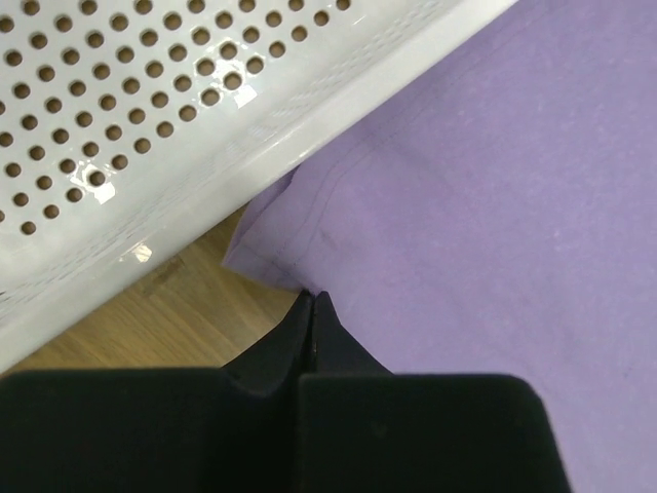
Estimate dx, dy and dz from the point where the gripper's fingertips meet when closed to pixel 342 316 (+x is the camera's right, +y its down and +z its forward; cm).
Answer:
(1.2, 1.4, 5.5)

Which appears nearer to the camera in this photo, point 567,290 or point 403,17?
point 403,17

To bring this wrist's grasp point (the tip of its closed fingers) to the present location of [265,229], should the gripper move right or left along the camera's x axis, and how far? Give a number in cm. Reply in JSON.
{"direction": "left", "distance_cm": 2.4}

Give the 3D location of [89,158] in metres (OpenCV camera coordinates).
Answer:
(-0.102, -0.039, 0.169)

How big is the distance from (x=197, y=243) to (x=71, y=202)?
5.5cm

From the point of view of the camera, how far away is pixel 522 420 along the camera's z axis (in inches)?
1.21

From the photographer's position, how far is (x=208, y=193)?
0.103m

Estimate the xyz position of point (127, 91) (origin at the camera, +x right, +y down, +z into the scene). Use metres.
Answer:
(-0.086, -0.068, 0.169)

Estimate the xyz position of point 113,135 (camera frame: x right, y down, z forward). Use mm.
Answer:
(-93, -50, 171)

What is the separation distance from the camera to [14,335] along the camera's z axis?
0.330 ft

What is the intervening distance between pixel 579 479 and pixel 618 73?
238mm

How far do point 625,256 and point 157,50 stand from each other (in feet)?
0.874

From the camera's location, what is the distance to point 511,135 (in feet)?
0.671

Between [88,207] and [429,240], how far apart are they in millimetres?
159

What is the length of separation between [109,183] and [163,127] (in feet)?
0.109

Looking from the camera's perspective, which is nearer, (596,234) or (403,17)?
(403,17)

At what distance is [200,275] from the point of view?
18.9cm

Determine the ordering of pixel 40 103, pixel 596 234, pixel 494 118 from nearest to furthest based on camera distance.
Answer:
pixel 40 103
pixel 494 118
pixel 596 234

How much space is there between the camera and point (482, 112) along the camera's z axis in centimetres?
20.0

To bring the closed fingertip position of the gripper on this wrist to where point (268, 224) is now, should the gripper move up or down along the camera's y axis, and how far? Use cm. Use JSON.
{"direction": "up", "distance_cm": 3.1}

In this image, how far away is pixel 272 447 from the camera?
0.056 meters

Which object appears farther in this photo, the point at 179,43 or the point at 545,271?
the point at 545,271

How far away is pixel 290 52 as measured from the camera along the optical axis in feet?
0.574

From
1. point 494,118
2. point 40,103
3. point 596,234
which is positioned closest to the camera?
point 40,103

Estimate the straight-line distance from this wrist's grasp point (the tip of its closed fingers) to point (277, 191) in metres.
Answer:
0.063

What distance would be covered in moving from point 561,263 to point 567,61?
10.6 cm

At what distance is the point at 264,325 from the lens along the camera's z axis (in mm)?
199
